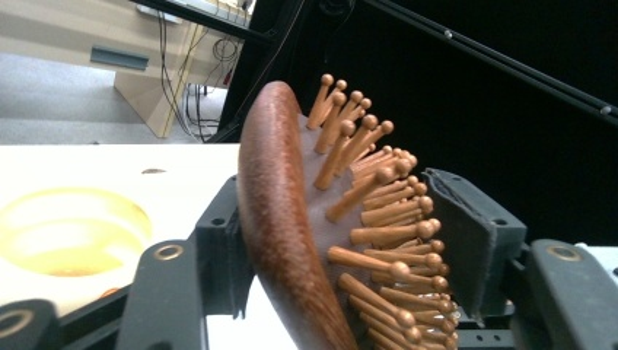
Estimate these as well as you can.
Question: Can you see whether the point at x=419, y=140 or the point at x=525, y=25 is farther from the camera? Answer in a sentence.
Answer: I'd go with the point at x=419, y=140.

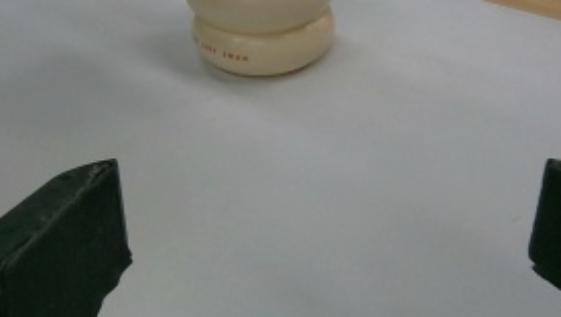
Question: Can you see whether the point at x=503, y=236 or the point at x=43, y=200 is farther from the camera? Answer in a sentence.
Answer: I'd go with the point at x=503, y=236.

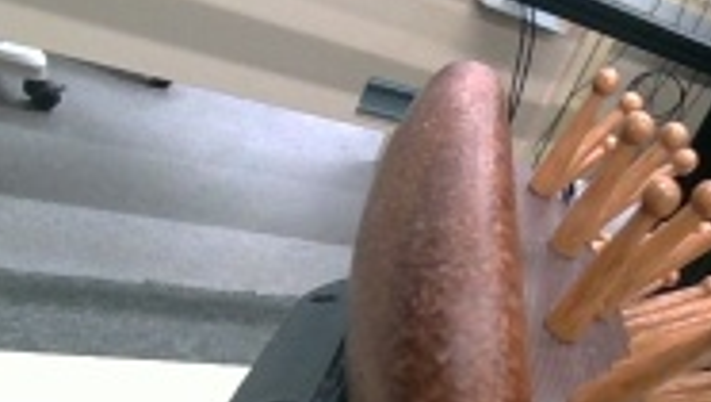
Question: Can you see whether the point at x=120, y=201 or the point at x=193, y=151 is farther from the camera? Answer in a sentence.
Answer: I'd go with the point at x=193, y=151.

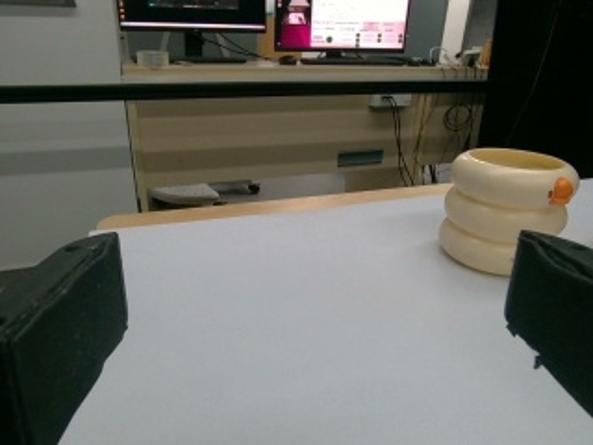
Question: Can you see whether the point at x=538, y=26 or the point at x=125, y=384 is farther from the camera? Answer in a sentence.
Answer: I'd go with the point at x=538, y=26.

